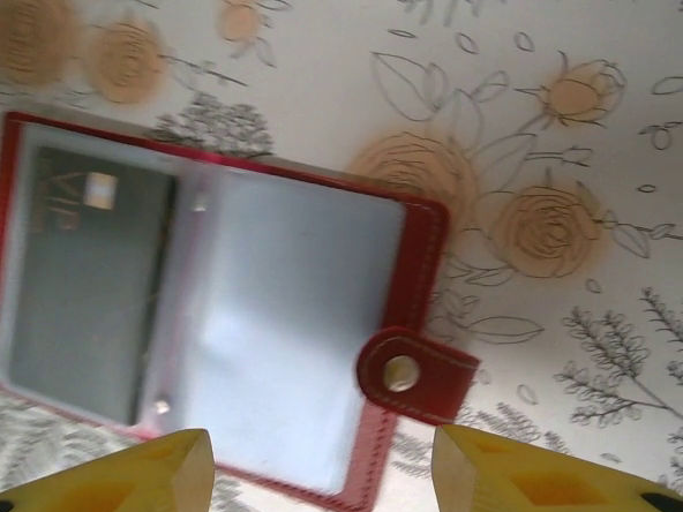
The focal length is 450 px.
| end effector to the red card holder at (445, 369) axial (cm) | 2.6 |
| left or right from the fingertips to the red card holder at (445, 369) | right |
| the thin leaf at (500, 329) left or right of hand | right |
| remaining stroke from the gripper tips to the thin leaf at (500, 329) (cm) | 4.5 |
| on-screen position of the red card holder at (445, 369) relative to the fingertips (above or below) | above |
